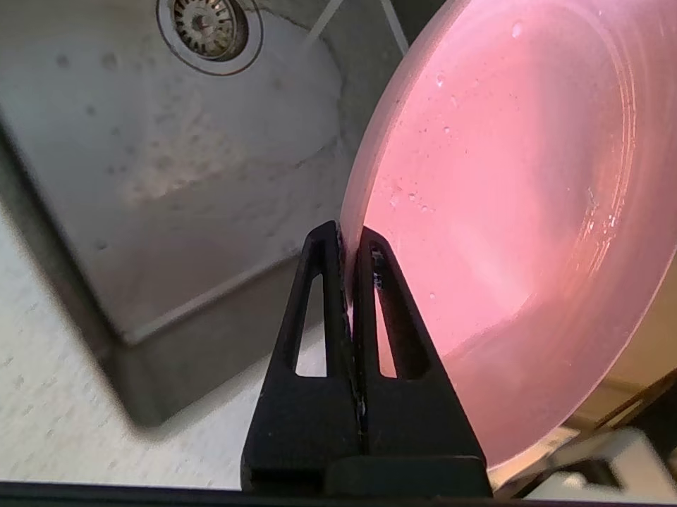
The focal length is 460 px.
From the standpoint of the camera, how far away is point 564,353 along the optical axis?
0.240 meters

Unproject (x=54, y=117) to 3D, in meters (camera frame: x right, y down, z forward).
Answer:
(-0.258, -0.124, 0.392)

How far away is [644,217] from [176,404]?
0.271m

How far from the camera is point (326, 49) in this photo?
1.826 ft

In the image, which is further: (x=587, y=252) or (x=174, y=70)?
(x=174, y=70)

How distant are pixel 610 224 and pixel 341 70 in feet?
1.348

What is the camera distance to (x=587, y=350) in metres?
0.240

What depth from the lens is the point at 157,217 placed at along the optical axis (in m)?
0.447

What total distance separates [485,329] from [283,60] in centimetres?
41.7

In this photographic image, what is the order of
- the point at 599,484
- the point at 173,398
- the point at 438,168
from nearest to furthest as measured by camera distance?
the point at 438,168 < the point at 173,398 < the point at 599,484

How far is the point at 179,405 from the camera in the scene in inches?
10.21

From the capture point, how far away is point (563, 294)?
0.799ft

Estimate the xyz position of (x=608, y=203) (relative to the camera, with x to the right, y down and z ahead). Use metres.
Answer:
(0.137, -0.026, 0.245)

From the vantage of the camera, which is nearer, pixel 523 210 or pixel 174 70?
pixel 523 210

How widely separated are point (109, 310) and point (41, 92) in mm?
208

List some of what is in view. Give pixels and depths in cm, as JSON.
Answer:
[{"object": "plate", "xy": [520, 210], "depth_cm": 21.6}]

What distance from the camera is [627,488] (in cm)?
42.3

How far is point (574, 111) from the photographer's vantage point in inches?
8.38
